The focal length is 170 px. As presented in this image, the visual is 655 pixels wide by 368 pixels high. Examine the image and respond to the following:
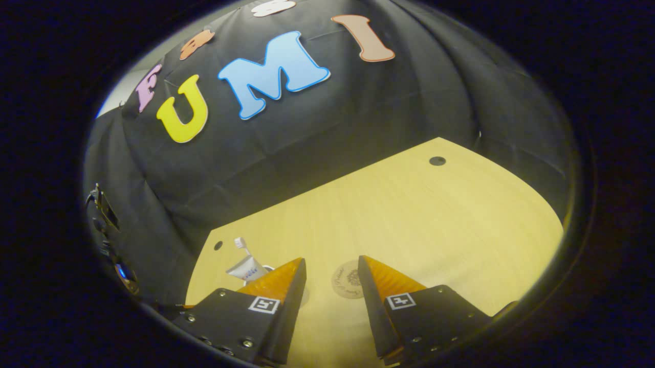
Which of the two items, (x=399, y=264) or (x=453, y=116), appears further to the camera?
(x=453, y=116)

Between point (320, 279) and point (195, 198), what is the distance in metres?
0.71

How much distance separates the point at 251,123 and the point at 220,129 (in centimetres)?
13.2

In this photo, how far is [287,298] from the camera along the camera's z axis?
7.7 cm

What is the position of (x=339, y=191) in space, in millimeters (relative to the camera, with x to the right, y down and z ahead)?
(34, 14, 538)

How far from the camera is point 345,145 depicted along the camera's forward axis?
0.58 m

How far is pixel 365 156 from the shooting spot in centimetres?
61.2

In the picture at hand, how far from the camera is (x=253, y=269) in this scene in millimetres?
177

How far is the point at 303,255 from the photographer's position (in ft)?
1.18

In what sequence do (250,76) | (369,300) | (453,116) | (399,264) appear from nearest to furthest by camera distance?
(369,300)
(399,264)
(250,76)
(453,116)

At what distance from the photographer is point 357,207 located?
43.7 centimetres

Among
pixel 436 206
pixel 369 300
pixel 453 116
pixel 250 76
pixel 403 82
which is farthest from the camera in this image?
pixel 453 116

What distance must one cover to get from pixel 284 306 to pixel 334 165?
1.901 feet

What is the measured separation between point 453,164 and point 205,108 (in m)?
0.90

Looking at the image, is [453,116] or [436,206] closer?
[436,206]

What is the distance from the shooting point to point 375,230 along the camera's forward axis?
13.58 inches

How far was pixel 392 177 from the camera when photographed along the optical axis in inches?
19.05

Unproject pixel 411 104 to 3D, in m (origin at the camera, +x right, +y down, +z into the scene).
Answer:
(0.328, -0.377, 0.512)

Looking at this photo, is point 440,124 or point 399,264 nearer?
point 399,264

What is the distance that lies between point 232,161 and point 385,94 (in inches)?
25.65

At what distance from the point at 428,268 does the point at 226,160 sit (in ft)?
2.37

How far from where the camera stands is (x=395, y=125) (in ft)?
1.83

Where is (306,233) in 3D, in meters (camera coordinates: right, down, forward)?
(-0.061, 0.139, 0.427)
